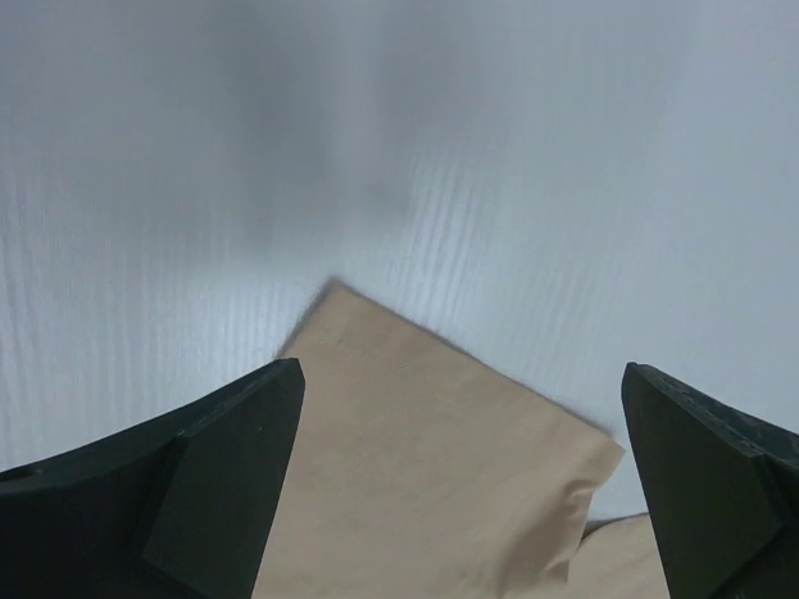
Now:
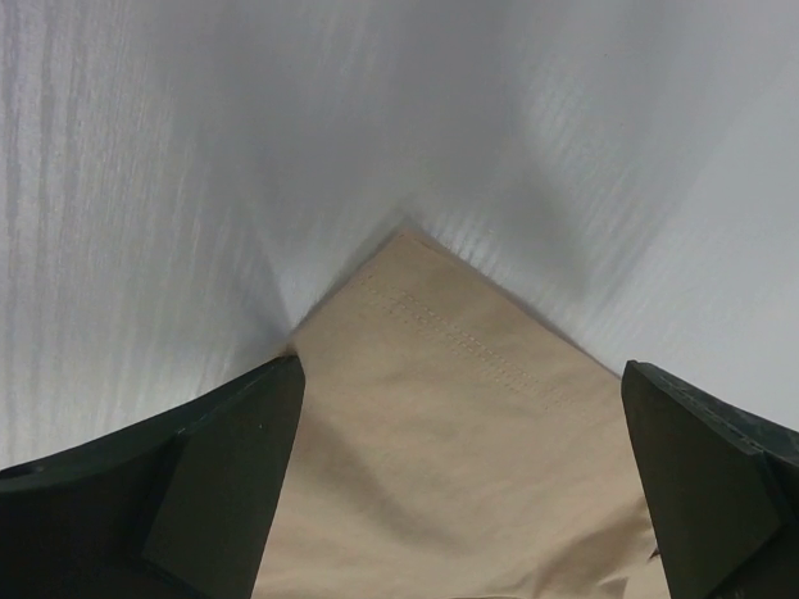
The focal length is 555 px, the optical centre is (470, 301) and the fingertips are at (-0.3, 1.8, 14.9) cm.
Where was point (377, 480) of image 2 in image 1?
[339, 489]
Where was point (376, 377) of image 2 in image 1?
[329, 401]
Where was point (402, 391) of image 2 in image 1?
[351, 412]
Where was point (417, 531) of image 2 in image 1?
[373, 531]
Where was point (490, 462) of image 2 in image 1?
[432, 468]
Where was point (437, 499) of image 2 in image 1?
[391, 503]
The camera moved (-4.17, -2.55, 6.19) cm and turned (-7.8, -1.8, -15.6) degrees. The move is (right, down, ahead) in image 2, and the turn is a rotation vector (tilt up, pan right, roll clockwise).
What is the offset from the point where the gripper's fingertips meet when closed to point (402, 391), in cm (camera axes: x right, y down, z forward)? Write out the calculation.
In image 1: (351, 412)
Lens distortion: small
With the camera's turn undone = (351, 412) rotated by (7.8, 1.8, 15.6) degrees = (356, 303)
Disparity in y = 303 - 391 = -88 px
Pixels from centre = 303 - 301 = 2 px
Depth = (focal length * move down - pixels from centre * move ahead) / disparity = (555 * (-2.55) - 2 * 6.19) / (-88) = (-1415.25 - 12.38) / (-88) = -1427.63 / (-88) = 16.2 cm
Right of the camera = (x - centre x) * depth / focal length = (402 - 470) * 16.2 / 555 = -2.0 cm
Down from the camera = (y - centre y) * depth / focal length = (391 - 301) * 16.2 / 555 = 2.6 cm
From the fingertips = (right, down, depth) - fingertips = (-2.0, 2.6, 16.2) - (-0.3, 1.8, 14.9) = (-1.7, 0.8, 1.3) cm
Between the fingers? maybe
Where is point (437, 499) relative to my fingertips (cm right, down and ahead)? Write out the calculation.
In image 1: (391, 503)
Lens distortion: small
With the camera's turn undone = (391, 503) rotated by (7.8, 1.8, 15.6) degrees = (372, 396)
Disparity in y = 396 - 499 = -103 px
Pixels from centre = 396 - 301 = 95 px
Depth = (focal length * move down - pixels from centre * move ahead) / disparity = (555 * (-2.55) - 95 * 6.19) / (-103) = (-1415.25 - 588.05) / (-103) = -2003.3 / (-103) = 19.4 cm
Right of the camera = (x - centre x) * depth / focal length = (437 - 470) * 19.4 / 555 = -1.2 cm
Down from the camera = (y - centre y) * depth / focal length = (499 - 301) * 19.4 / 555 = 6.9 cm
From the fingertips = (right, down, depth) - fingertips = (-1.2, 6.9, 19.4) - (-0.3, 1.8, 14.9) = (-0.9, 5.1, 4.5) cm
Between the fingers? no
